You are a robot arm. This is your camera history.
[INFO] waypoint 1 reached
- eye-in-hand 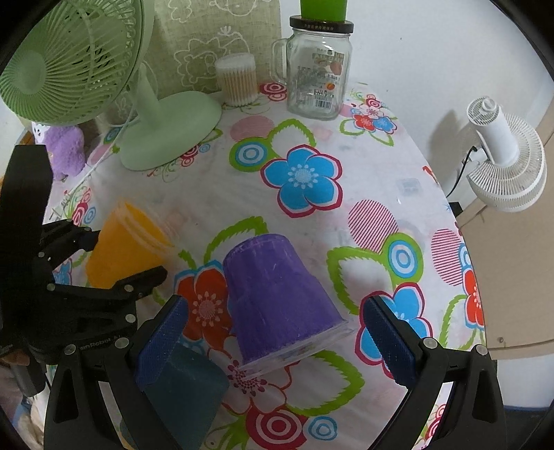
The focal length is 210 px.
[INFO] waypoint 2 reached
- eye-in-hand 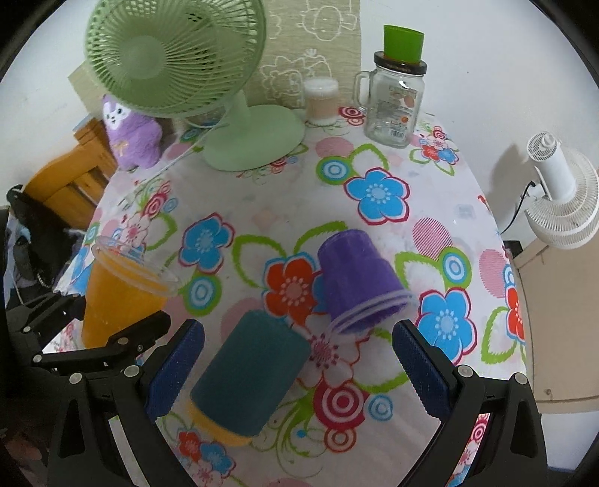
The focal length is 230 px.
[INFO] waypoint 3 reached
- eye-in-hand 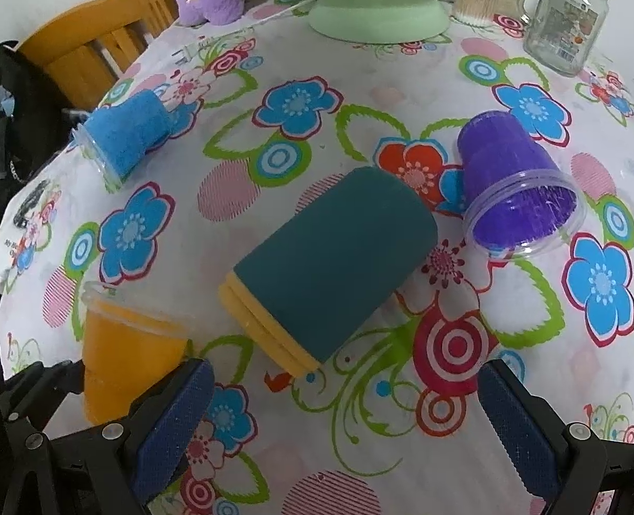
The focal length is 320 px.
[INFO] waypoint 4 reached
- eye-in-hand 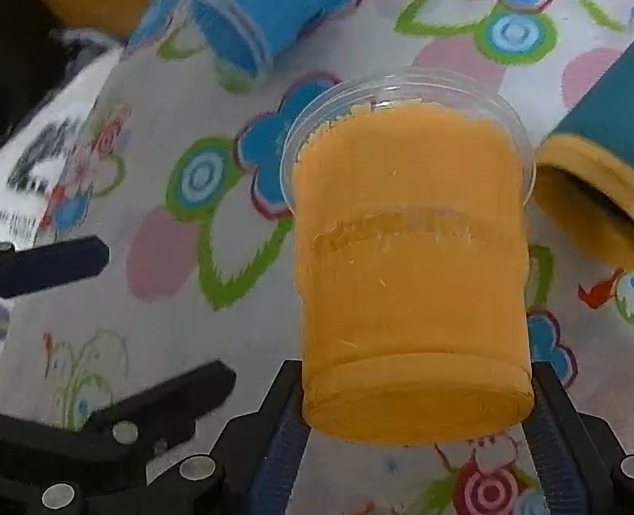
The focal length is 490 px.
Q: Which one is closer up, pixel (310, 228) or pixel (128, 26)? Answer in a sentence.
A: Pixel (310, 228) is closer to the camera.
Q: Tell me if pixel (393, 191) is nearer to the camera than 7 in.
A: yes
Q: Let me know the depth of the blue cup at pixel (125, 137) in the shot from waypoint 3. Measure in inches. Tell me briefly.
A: Roughly 9.1 in.
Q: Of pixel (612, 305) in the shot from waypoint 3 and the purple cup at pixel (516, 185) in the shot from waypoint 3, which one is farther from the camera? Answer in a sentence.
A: Pixel (612, 305) in the shot from waypoint 3 is further away.
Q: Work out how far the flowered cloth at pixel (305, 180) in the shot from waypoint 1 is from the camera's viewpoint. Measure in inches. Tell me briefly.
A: 8.4 in, roughly.
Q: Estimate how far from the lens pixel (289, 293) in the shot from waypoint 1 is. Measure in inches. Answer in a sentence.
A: Pixel (289, 293) in the shot from waypoint 1 sits about 4.4 in away.
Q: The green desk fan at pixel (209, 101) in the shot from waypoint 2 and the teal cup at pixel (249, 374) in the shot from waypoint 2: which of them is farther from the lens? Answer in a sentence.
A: The green desk fan is the farther one.
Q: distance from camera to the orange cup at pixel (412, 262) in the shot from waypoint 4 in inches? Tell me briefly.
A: 3.7 in, roughly.
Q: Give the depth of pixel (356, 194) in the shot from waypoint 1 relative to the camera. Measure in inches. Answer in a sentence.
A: It's roughly 8.0 in from the lens.
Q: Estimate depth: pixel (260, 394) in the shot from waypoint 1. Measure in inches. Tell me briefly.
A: Approximately 5.4 in.
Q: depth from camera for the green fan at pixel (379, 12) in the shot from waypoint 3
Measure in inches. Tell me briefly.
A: 11.3 in.
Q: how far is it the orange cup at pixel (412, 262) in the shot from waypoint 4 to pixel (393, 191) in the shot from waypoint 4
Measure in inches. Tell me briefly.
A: Around 0.7 in, point to point.
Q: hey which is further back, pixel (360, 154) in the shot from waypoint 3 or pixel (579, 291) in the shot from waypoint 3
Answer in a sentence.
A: I'd go with pixel (360, 154) in the shot from waypoint 3.
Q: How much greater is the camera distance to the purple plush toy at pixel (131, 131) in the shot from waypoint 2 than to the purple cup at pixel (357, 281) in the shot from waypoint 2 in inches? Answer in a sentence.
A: Depth difference is 5.2 in.
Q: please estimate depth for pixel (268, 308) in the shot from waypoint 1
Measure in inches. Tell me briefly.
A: About 4.2 in.
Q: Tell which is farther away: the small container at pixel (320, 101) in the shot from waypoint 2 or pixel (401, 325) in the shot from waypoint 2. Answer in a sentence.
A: It's the small container at pixel (320, 101) in the shot from waypoint 2.
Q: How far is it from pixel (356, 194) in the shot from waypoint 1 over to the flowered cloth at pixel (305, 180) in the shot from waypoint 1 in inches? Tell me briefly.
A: approx 2.1 in
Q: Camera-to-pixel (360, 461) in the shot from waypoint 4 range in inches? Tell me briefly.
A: 7.9 in from the camera.
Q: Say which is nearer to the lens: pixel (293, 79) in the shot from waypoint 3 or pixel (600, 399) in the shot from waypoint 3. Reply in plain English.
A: Pixel (600, 399) in the shot from waypoint 3, by the look of it.
